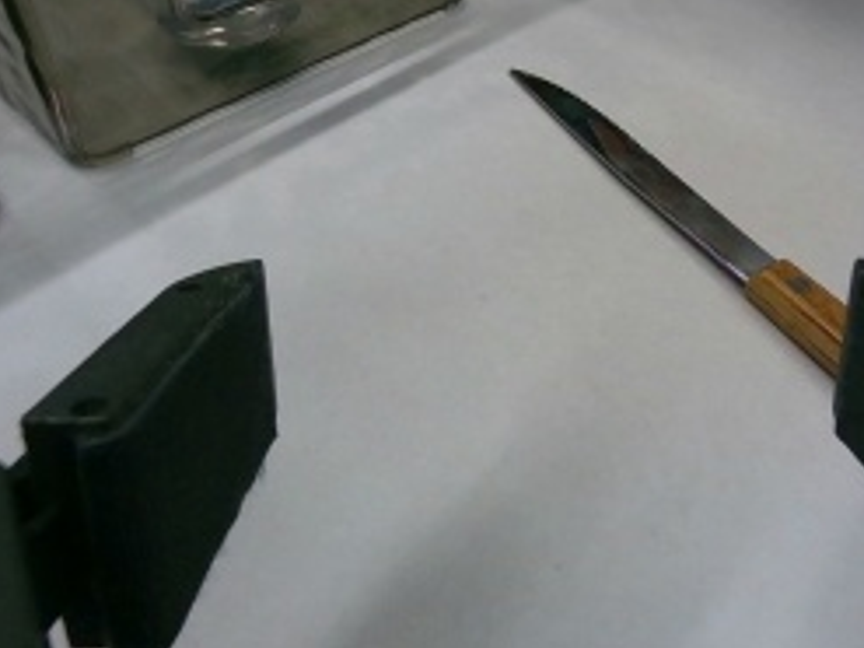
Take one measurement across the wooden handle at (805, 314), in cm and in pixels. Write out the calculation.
True size ≈ 1.4 cm
Edges: (789, 332), (827, 291)
Size in the image = sqrt((827 - 789)^2 + (332 - 291)^2) = 56 px
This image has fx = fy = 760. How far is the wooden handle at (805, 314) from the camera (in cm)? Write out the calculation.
Depth = focal length * true size / size in the image = 760 * 1.4 / 56 = 19.0 cm
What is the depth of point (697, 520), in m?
0.150
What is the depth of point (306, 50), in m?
0.230
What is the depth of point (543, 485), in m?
0.152
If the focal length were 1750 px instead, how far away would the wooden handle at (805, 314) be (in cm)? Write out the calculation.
Depth = focal length * true size / size in the image = 1750 * 1.4 / 56 = 43.8 cm
